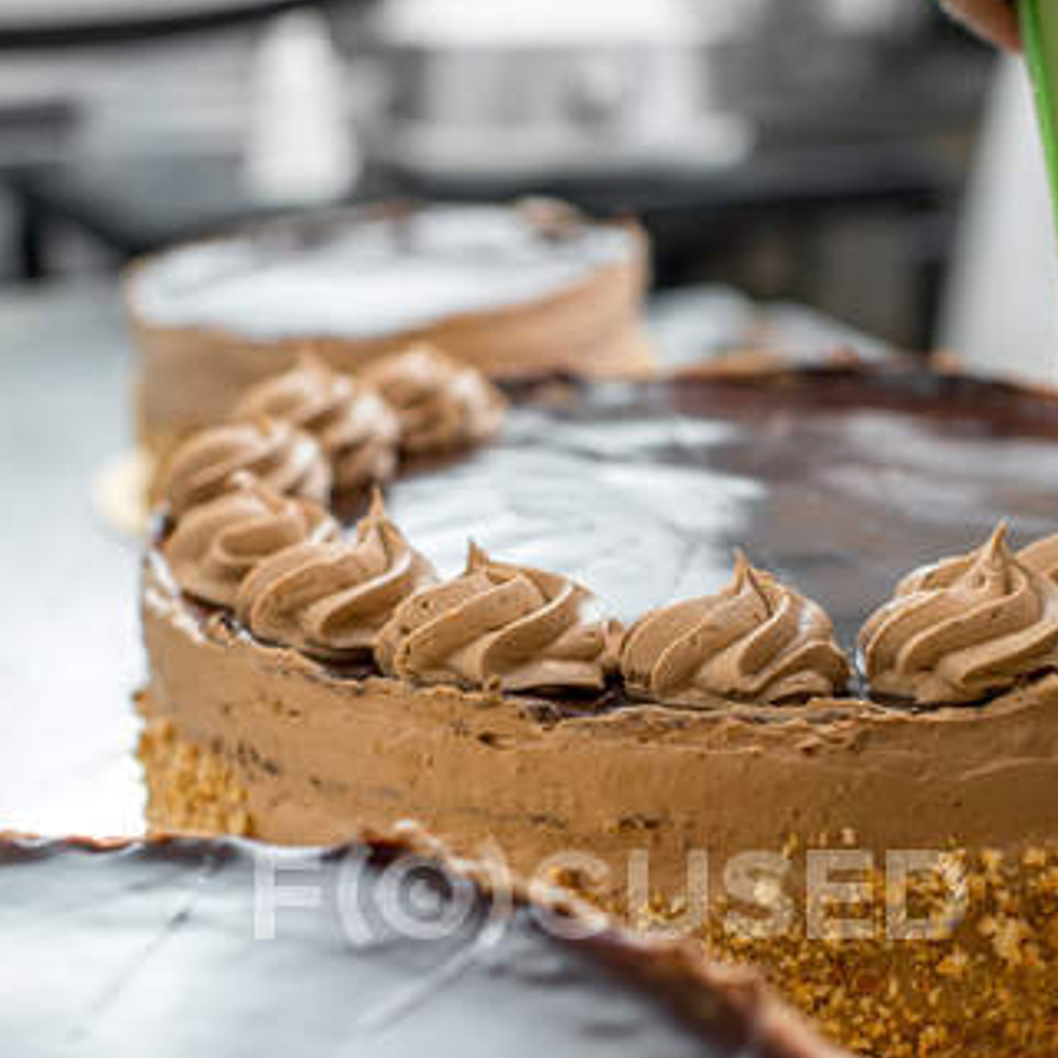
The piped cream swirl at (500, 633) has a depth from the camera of 63.6 centimeters.
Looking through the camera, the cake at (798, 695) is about 63.5 centimeters away.
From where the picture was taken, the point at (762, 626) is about 63.7 centimeters away.
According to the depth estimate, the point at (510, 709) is 63.1 centimeters from the camera.
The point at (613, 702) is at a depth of 63.9 centimeters.
